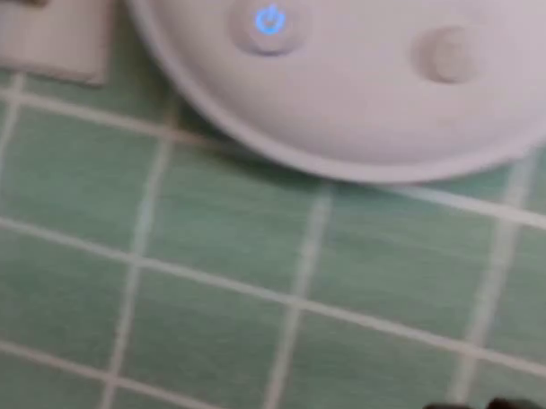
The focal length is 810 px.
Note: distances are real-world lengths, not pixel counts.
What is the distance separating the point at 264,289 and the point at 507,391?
7.1 cm

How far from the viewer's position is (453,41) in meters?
0.20

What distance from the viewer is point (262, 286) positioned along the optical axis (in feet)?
0.76

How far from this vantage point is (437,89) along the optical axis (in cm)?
19.8

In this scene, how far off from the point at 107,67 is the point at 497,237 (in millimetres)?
117

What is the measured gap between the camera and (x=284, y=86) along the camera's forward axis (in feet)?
0.66

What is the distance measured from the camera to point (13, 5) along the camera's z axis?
23.0cm

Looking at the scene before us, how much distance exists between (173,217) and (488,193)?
0.281 feet

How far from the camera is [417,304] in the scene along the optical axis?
8.98 inches

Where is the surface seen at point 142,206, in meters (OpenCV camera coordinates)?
(-0.038, 0.001, 0.233)

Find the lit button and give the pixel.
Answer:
[270,21]

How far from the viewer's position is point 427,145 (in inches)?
7.89

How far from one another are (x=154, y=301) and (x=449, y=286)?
82 millimetres

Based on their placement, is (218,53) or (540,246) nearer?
(218,53)

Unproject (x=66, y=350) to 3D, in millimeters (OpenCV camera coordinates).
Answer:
(-62, 44, 237)

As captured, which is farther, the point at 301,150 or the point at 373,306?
the point at 373,306

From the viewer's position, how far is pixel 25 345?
23.8cm

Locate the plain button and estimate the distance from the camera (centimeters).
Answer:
[450,56], 19.6 centimeters
